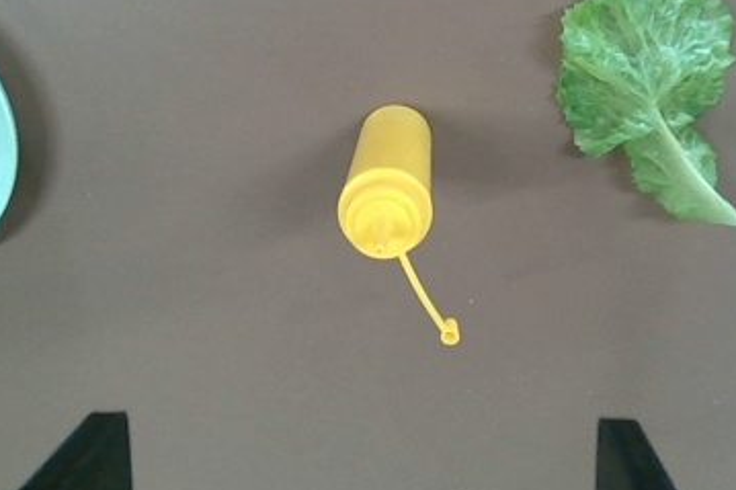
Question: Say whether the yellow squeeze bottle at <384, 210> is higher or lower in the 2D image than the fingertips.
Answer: The yellow squeeze bottle at <384, 210> is higher in the 2D image.

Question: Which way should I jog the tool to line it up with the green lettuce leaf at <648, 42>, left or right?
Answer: Right!

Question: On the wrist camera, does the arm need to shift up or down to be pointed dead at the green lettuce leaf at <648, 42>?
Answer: The gripper should go up.

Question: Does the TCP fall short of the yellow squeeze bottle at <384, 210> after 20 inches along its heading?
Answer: No

